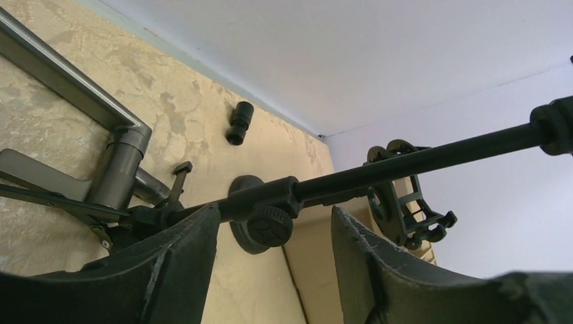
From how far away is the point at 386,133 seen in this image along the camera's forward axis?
3.085 feet

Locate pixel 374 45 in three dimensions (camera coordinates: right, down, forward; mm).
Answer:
(136, -194, 470)

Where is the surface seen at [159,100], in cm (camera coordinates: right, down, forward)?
(-13.8, -6.6, 30.2)

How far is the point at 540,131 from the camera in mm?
120

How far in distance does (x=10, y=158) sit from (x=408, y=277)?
21.5 centimetres

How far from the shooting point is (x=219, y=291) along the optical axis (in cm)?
31.2

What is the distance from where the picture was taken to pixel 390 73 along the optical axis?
0.590 metres

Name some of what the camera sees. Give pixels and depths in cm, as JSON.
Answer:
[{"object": "grey tube", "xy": [67, 88], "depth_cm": 20.4}]

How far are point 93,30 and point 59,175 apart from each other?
143mm

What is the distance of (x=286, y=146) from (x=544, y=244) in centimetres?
74.1

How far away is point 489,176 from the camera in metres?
0.821

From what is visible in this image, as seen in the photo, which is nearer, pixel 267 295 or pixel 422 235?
pixel 422 235

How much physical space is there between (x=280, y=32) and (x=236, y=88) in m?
0.142

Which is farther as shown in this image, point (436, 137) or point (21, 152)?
point (436, 137)

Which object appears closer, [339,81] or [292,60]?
[292,60]

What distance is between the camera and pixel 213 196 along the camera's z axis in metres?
0.344

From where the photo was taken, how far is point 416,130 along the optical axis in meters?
0.906

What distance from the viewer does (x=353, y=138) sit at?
0.979 meters
